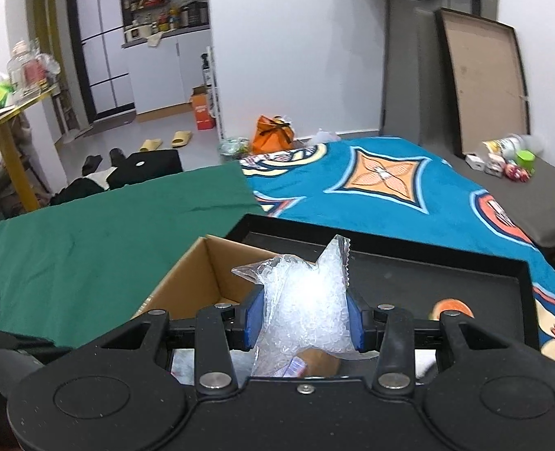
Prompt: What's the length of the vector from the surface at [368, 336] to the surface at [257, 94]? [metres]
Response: 1.53 m

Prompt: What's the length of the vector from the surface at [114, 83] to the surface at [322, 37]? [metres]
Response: 2.37 m

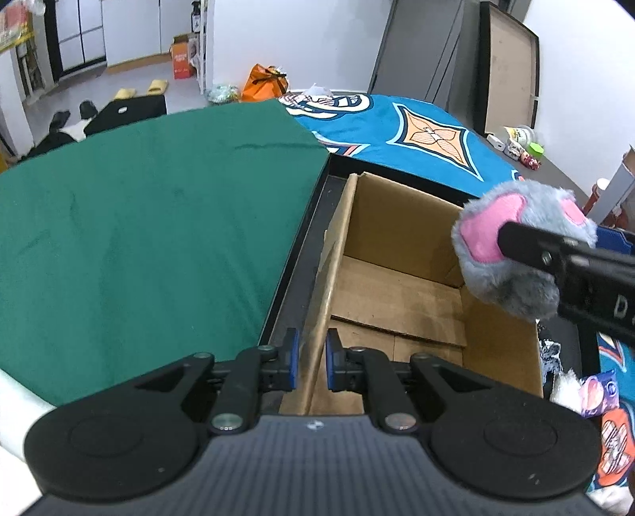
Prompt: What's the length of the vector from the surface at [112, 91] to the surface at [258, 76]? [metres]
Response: 1.22 m

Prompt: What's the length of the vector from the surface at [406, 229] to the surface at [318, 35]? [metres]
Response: 1.42 m

